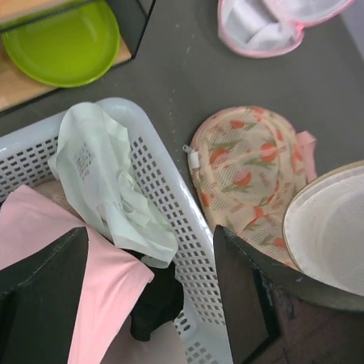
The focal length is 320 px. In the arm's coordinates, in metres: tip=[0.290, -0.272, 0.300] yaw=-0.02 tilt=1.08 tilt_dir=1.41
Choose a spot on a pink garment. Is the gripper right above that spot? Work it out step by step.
Pink garment: pixel (95, 291)
Going straight down, the gripper lands at: (108, 244)
Offset right in the picture ≈ -0.012 m
Offset up in the picture ≈ -0.041 m
Picture right, in the arm's axes = (cos(yaw), sin(yaw)) = (cos(-0.02), sin(-0.02)) = (1.000, -0.020)
Picture up, in the arm's axes = (-sin(yaw), cos(yaw)) = (0.020, 1.000)
Move = offset right · picture right + offset up · picture up = -0.012 · (1.000, -0.020) + (-0.041) · (0.020, 1.000) = (-0.013, -0.041) m
Target = tip + move = (0.290, -0.272) + (-0.013, -0.041) = (0.277, -0.313) m
Distance to move = √((-0.013)² + (-0.041)²) = 0.043 m
Lined up (within 0.02 m)? 0.043 ≥ 0.02, so no
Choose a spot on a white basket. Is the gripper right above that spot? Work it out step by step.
White basket: pixel (6, 158)
Going straight down, the gripper lands at: (108, 244)
Offset right in the picture ≈ -0.102 m
Offset up in the picture ≈ 0.086 m
Picture right, in the arm's axes = (cos(yaw), sin(yaw)) = (cos(-0.02), sin(-0.02)) = (1.000, -0.020)
Picture up, in the arm's axes = (-sin(yaw), cos(yaw)) = (0.020, 1.000)
Move = offset right · picture right + offset up · picture up = -0.102 · (1.000, -0.020) + 0.086 · (0.020, 1.000) = (-0.100, 0.088) m
Target = tip + move = (0.290, -0.272) + (-0.100, 0.088) = (0.190, -0.184) m
Distance to move = √((-0.100)² + 0.088²) = 0.133 m
Lined up (within 0.02 m)? 0.133 ≥ 0.02, so no
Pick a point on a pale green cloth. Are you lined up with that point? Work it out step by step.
Pale green cloth: pixel (111, 186)
Going straight down, the gripper lands at: (108, 244)
Offset right in the picture ≈ -0.001 m
Offset up in the picture ≈ 0.051 m
Picture right, in the arm's axes = (cos(yaw), sin(yaw)) = (cos(-0.02), sin(-0.02)) = (1.000, -0.020)
Picture up, in the arm's axes = (-sin(yaw), cos(yaw)) = (0.020, 1.000)
Move = offset right · picture right + offset up · picture up = -0.001 · (1.000, -0.020) + 0.051 · (0.020, 1.000) = (0.000, 0.051) m
Target = tip + move = (0.290, -0.272) + (0.000, 0.051) = (0.290, -0.221) m
Distance to move = √(0.000² + 0.051²) = 0.051 m
Lined up (within 0.02 m)? 0.051 ≥ 0.02, so no
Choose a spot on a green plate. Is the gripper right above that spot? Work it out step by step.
Green plate: pixel (63, 44)
Going straight down, the gripper lands at: (108, 244)
Offset right in the picture ≈ -0.057 m
Offset up in the picture ≈ 0.266 m
Picture right, in the arm's axes = (cos(yaw), sin(yaw)) = (cos(-0.02), sin(-0.02)) = (1.000, -0.020)
Picture up, in the arm's axes = (-sin(yaw), cos(yaw)) = (0.020, 1.000)
Move = offset right · picture right + offset up · picture up = -0.057 · (1.000, -0.020) + 0.266 · (0.020, 1.000) = (-0.052, 0.267) m
Target = tip + move = (0.290, -0.272) + (-0.052, 0.267) = (0.238, -0.005) m
Distance to move = √((-0.052)² + 0.267²) = 0.272 m
Lined up (within 0.02 m)? 0.272 ≥ 0.02, so no
